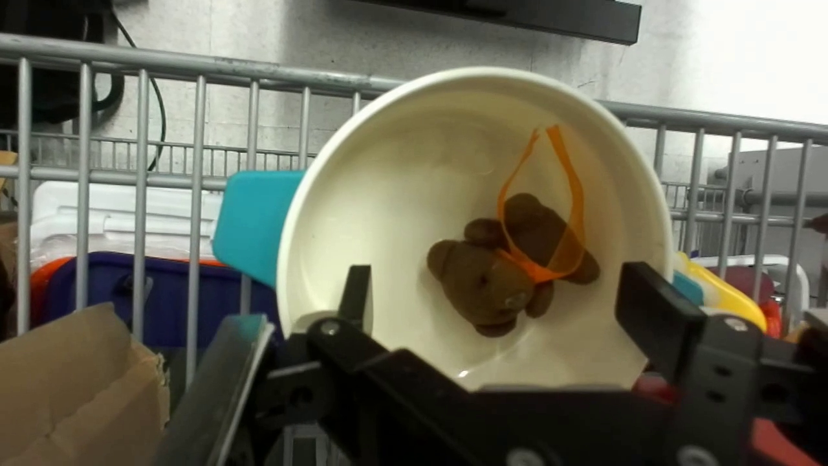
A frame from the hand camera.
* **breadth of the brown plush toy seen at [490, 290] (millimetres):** 27
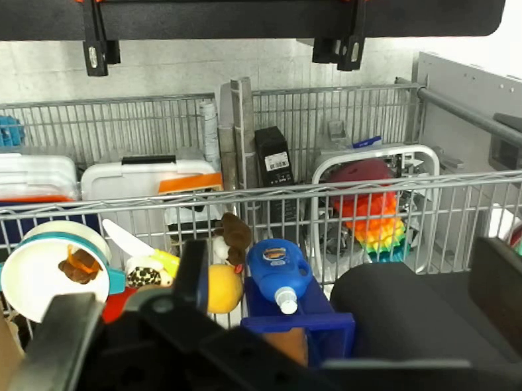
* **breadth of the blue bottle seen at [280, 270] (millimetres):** 69
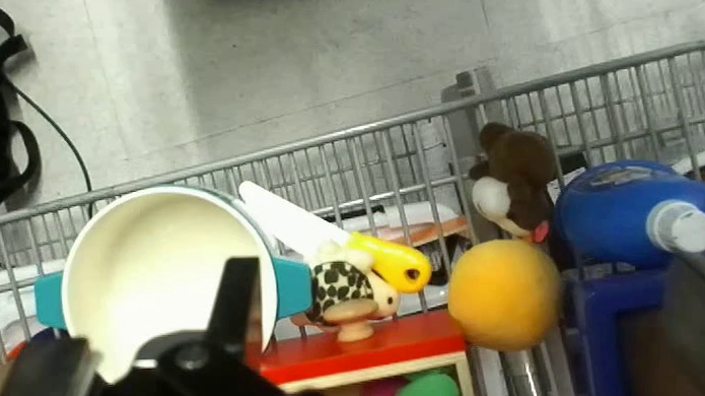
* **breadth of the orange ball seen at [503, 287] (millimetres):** 61
